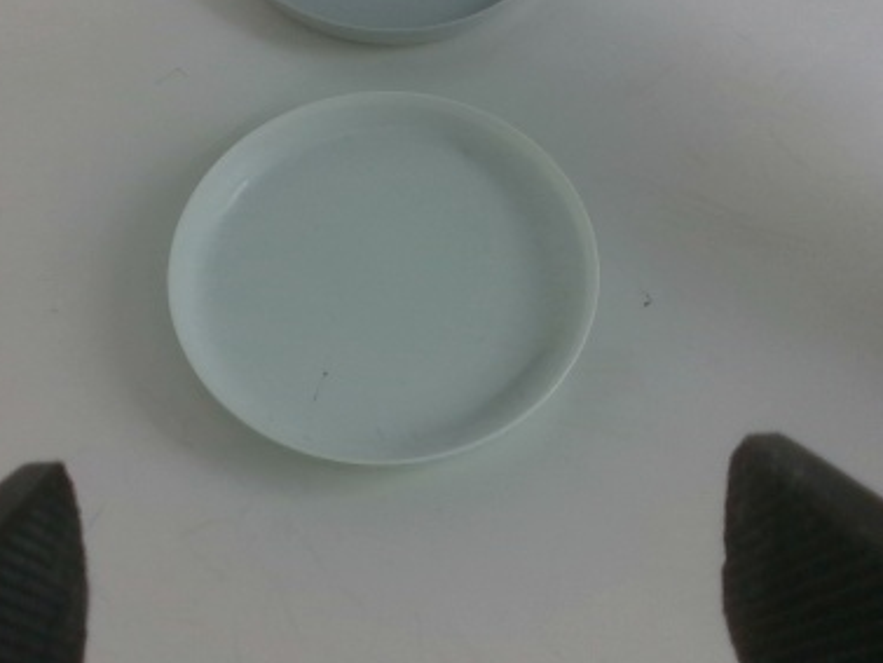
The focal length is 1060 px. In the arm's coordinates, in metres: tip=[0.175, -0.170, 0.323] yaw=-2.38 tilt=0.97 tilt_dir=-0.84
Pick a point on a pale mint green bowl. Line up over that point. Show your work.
Pale mint green bowl: at (382, 275)
Spot straight below the gripper: below the image
Error right in the image: about 0.010 m
Error up in the image: about 0.229 m
Image right, in the arm's axes = (cos(yaw), sin(yaw)) = (cos(-2.38), sin(-2.38)) = (-0.724, -0.690)
Image up, in the arm's axes = (-sin(yaw), cos(yaw)) = (0.690, -0.724)
Move = error right * image right + error up * image up = 0.010 * (-0.724, -0.690) + 0.229 * (0.690, -0.724) = (0.151, -0.173) m
Goal = tip + move = (0.175, -0.170) + (0.151, -0.173) = (0.326, -0.343) m
Distance to move = sqrt(0.151^2 + (-0.173)^2) = 0.230 m
Already lined up (within 0.02 m)? 0.230 >= 0.02, so no
